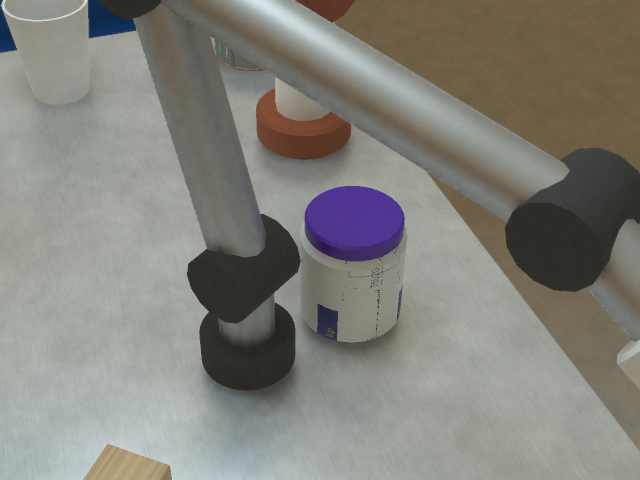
* **depth to the jar @ [352, 263] (inches):** 28.0
* **the cup @ [52, 46] distance from viewpoint (inches):** 38.2
* **point [309, 172] compared to point [542, 176], nearer:** point [542, 176]
* **viewer distance to point [388, 202] (inches):** 29.2
* **more remote of point [633, 32] and point [265, 315]:** point [633, 32]
* **point [204, 401] distance from viewpoint (inches):** 28.5
* **point [615, 178] z distance from camera (inches):** 20.1
